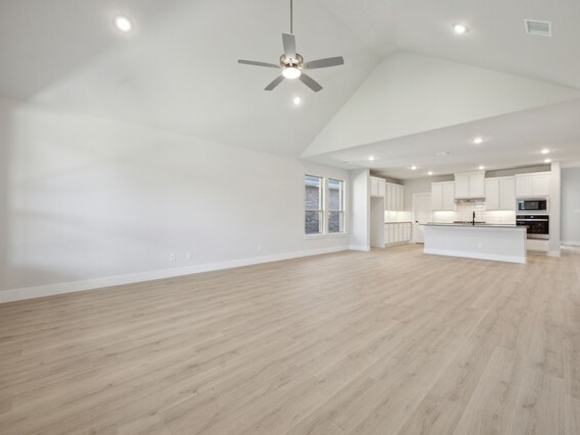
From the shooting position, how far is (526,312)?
123 inches

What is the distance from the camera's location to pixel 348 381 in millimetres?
1886

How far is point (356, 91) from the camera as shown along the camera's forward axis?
5.87m

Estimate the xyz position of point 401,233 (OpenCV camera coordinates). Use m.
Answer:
(4.56, 0.67, 10.77)

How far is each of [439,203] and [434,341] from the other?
8.79 meters

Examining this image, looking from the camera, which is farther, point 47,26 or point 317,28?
point 317,28

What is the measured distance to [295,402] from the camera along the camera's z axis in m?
1.69

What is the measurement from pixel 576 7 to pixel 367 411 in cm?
345

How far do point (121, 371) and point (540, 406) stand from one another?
2.87 metres

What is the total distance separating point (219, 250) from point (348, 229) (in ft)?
15.4

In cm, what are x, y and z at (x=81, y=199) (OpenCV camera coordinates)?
(-328, -29, 444)

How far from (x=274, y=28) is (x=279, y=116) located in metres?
1.88

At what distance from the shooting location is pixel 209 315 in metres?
3.28

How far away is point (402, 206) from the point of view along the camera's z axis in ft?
36.7

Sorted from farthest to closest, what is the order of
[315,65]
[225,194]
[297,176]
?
1. [297,176]
2. [225,194]
3. [315,65]

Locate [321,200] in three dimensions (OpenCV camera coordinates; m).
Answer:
(1.03, -0.54, 8.46)

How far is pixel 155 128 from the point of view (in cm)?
517

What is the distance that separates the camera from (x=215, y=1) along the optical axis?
11.4ft

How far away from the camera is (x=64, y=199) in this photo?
4.31m

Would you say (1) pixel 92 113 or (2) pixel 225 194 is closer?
(1) pixel 92 113

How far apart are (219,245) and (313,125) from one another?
3.52m

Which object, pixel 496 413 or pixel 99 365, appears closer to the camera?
pixel 496 413

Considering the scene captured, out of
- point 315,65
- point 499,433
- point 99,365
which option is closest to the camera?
point 499,433
